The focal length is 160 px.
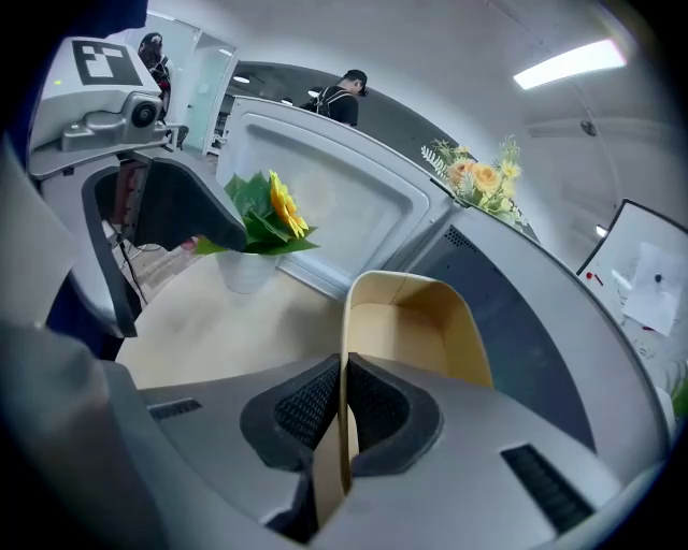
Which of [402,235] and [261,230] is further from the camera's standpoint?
[402,235]

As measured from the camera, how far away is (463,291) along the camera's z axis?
26.4 centimetres

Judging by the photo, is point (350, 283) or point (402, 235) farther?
point (350, 283)

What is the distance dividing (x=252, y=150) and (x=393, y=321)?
0.298 m

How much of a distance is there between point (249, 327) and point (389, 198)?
25.7 centimetres

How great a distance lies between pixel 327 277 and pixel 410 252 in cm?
14.2

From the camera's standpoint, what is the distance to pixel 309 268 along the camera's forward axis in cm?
27.9

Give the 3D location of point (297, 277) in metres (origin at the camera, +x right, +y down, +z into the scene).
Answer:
(-0.089, 0.005, 0.298)

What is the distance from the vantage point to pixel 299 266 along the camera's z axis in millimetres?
282

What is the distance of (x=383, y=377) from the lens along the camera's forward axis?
0.071m

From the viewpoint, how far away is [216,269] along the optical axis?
23.6 centimetres

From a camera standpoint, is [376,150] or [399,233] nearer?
[376,150]

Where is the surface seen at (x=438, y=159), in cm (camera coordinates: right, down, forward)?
(13.9, -17.2, 19.1)

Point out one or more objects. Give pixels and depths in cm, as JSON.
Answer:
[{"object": "microwave door", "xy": [323, 215], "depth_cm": 23.0}]

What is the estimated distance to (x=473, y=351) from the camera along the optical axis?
120mm

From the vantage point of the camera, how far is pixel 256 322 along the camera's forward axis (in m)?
0.212

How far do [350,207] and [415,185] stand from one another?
0.089 m

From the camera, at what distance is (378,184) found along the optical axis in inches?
7.28
